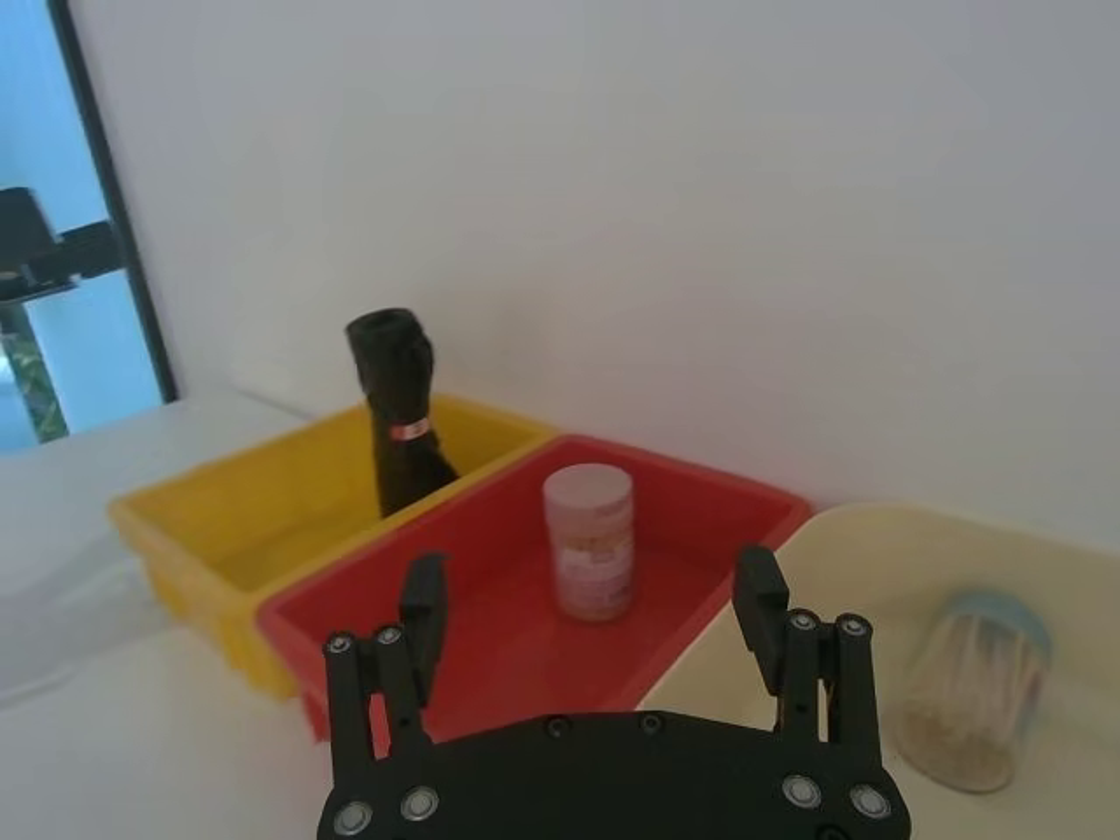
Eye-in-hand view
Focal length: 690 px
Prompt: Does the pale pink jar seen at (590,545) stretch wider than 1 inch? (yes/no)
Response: Yes.

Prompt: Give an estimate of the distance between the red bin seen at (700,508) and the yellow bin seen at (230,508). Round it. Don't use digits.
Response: Thirteen inches.

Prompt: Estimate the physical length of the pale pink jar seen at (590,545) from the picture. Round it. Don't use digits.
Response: Four inches.

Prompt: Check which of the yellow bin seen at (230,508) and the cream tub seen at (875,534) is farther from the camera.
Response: The yellow bin.

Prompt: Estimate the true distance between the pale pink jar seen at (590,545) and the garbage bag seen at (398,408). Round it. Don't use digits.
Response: Six inches.

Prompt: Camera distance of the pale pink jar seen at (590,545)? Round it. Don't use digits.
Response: Fifteen inches.

